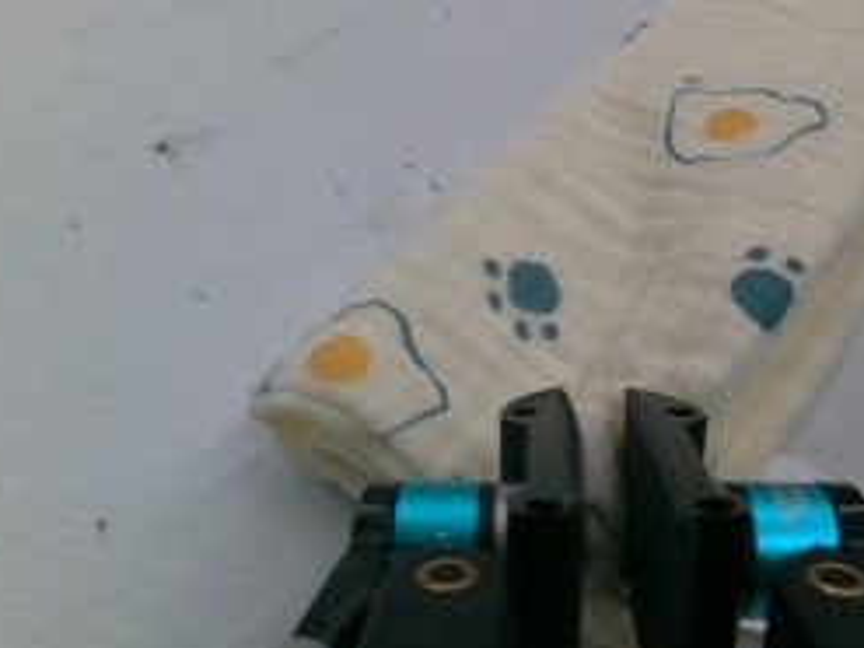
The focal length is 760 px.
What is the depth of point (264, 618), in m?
0.11
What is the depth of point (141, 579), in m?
0.11
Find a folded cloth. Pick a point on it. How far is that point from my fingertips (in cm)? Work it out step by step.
Where the fingertips would meet: at (586, 470), depth ≈ 11.4 cm
Folded cloth: at (655, 229), depth ≈ 14.1 cm
Forward = object depth - fingertip depth = 14.1 - 11.4 = 2.7 cm
Right of the fingertips ≈ 1.5 cm
Down from the fingertips ≈ -4.3 cm
Total distance = √(forward² + right² + down²) = √(2.7² + 1.5² + (-4.3)²) = 5.3 cm
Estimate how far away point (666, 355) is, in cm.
11.9
